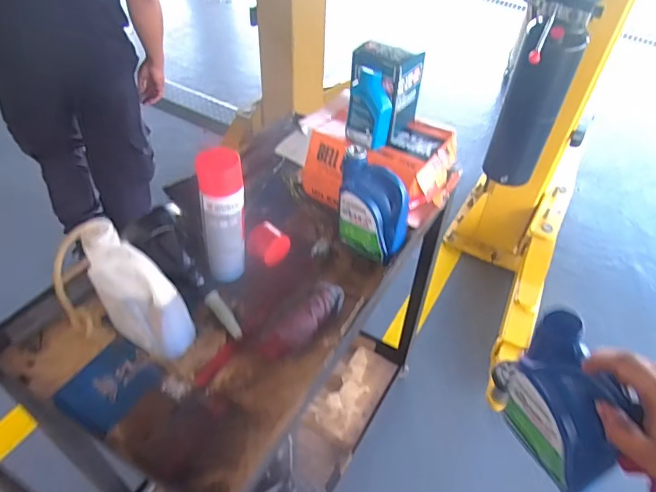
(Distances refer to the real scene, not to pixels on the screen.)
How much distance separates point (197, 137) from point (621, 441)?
2.49 m

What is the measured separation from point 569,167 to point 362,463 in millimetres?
1453

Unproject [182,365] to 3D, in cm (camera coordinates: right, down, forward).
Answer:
(-21.9, 18.1, 72.9)

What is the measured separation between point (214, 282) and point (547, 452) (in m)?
0.57

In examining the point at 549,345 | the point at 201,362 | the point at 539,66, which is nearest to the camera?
the point at 549,345

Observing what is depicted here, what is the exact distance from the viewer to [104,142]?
5.178 feet

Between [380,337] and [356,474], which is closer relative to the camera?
[356,474]

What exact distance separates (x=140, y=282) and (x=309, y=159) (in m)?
0.43

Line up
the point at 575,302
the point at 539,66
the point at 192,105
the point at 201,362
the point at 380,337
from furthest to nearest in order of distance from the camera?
the point at 192,105, the point at 575,302, the point at 380,337, the point at 539,66, the point at 201,362

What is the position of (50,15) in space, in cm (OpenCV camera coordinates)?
(-73.9, -61.6, 131.4)

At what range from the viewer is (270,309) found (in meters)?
0.81

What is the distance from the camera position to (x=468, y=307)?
5.249 ft

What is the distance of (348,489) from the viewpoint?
1.32 metres

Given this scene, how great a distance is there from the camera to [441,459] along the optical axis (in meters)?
1.36

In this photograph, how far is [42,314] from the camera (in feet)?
2.48

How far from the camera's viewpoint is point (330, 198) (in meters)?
0.96

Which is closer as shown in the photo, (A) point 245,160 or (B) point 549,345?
(B) point 549,345

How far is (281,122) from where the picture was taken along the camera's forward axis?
1.16m

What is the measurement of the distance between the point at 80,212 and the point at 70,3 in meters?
0.68

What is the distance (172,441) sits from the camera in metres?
0.66

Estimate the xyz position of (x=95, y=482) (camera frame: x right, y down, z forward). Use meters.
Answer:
(-0.547, 0.559, 1.152)

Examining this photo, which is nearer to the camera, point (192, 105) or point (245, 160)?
point (245, 160)

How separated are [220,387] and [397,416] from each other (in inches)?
35.92
